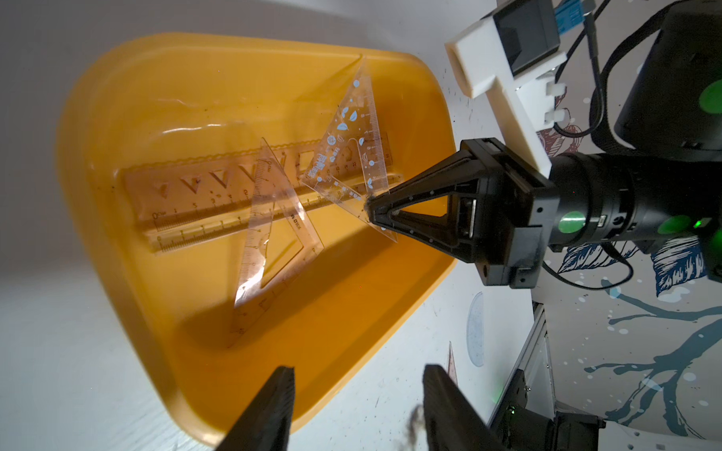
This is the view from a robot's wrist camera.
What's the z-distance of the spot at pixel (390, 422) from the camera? It's roughly 270 mm from the lens.
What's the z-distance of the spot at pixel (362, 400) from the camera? It's roughly 245 mm from the lens.
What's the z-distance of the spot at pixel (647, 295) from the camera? It's roughly 557 mm from the lens.
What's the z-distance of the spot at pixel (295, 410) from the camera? It's roughly 136 mm from the lens.
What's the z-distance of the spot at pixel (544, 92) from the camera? It's roughly 146 mm from the lens.
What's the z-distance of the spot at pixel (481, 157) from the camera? It's roughly 158 mm from the lens.
